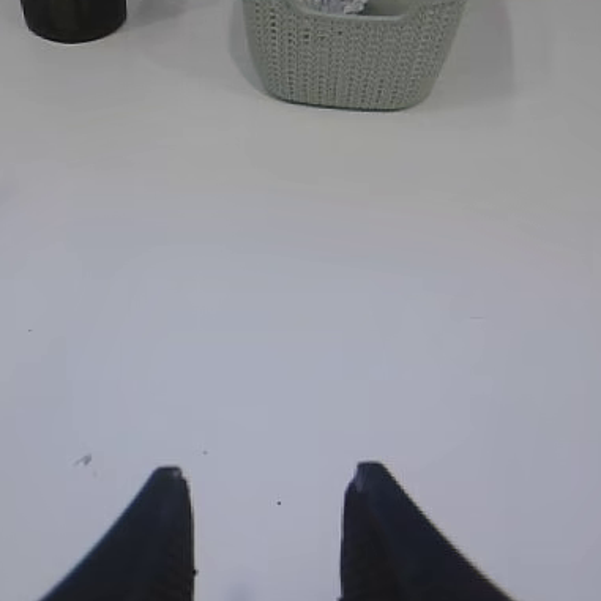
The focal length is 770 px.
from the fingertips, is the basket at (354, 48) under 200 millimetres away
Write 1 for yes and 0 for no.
0
